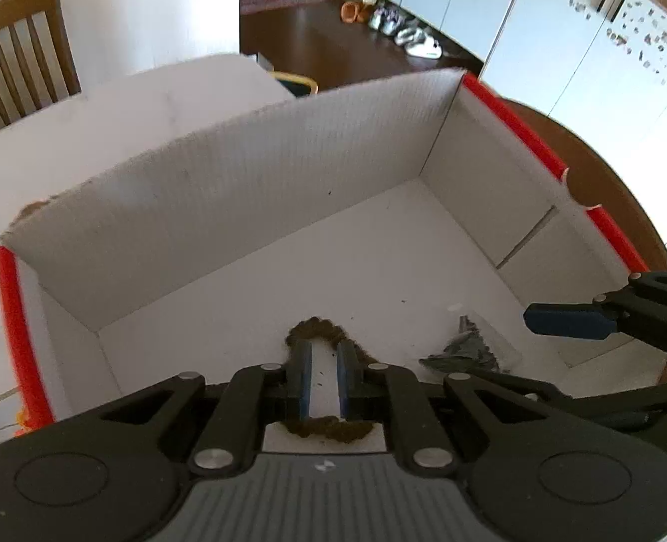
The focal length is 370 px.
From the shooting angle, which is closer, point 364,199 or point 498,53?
point 364,199

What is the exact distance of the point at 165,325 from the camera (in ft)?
0.714

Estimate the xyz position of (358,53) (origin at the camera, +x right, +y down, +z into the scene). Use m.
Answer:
(0.140, -1.161, 1.760)

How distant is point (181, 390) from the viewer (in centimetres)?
8.5

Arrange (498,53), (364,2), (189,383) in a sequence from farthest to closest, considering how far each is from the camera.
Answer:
1. (364,2)
2. (498,53)
3. (189,383)

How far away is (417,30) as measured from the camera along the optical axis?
175.8 centimetres

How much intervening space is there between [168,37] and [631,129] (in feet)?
5.739

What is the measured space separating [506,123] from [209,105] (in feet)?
0.868

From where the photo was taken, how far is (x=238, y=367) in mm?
214

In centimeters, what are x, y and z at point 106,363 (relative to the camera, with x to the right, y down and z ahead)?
(-13.8, 5.8, 19.3)

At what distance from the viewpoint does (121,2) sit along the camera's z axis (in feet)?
2.254

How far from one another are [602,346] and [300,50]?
195.6 cm

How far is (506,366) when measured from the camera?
0.234 meters

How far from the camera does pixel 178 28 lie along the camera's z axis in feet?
2.857

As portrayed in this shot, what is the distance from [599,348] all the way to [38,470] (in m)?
0.281

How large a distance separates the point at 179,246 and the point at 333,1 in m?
2.628

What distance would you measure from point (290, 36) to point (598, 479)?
2194 millimetres

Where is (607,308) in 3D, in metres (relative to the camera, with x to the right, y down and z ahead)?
(0.136, 0.019, 0.148)

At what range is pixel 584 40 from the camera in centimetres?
105.2

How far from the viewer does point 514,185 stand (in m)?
0.217

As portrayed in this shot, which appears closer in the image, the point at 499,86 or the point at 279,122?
the point at 279,122

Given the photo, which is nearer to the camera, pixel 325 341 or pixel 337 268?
pixel 325 341

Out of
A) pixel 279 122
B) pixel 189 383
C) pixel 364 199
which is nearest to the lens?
pixel 189 383
